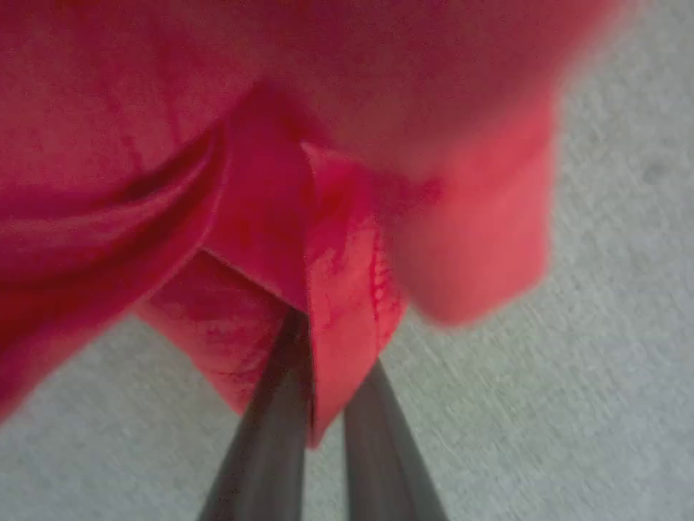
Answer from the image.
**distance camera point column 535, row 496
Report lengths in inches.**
5

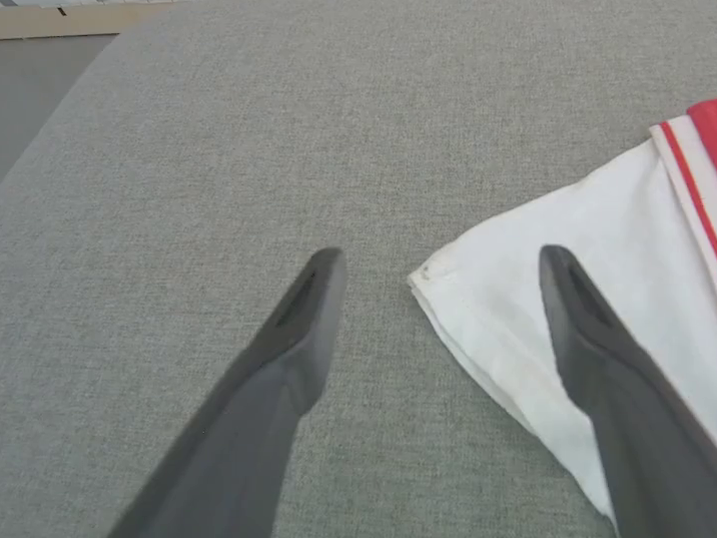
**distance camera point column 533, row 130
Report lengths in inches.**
9

